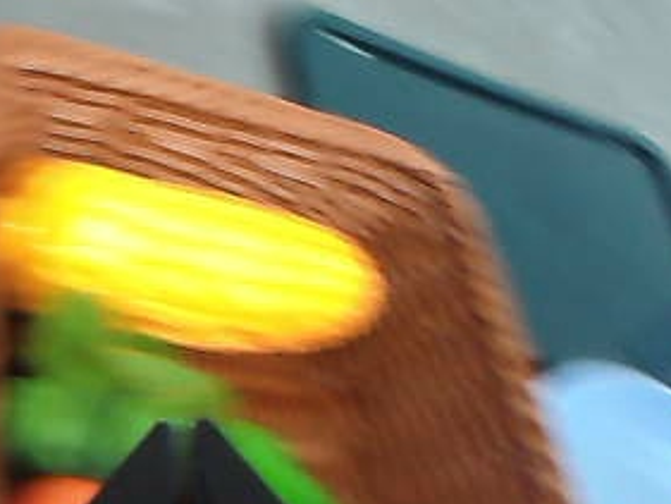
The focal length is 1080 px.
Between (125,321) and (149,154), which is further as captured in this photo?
(149,154)

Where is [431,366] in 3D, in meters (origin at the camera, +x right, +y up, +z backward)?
(0.030, -0.037, -0.361)

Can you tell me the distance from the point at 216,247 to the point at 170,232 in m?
0.016

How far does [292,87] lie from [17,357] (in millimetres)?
231

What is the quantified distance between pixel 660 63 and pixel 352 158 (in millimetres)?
436

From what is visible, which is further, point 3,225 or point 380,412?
point 380,412

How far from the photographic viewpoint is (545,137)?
575 mm

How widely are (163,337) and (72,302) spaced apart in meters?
0.058

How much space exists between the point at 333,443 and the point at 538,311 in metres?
0.162

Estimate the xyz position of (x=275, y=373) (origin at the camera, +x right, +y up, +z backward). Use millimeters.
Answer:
(-20, -40, -356)

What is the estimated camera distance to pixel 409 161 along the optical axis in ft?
1.216

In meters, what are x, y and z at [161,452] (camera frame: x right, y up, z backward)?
(-0.019, -0.022, -0.117)

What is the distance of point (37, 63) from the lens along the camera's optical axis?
283mm

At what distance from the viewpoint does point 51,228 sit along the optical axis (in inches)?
10.54

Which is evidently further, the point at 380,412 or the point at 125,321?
the point at 380,412

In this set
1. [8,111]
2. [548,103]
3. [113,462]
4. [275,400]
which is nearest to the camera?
[113,462]

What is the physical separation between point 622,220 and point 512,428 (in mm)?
265

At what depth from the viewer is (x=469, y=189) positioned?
0.505 meters

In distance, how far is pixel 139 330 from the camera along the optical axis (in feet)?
0.959

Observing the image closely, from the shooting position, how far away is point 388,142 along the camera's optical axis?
0.371 meters

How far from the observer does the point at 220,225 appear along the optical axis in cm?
30.1

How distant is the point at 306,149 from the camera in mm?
351

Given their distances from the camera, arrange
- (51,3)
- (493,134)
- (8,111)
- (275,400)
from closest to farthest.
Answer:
1. (8,111)
2. (275,400)
3. (51,3)
4. (493,134)
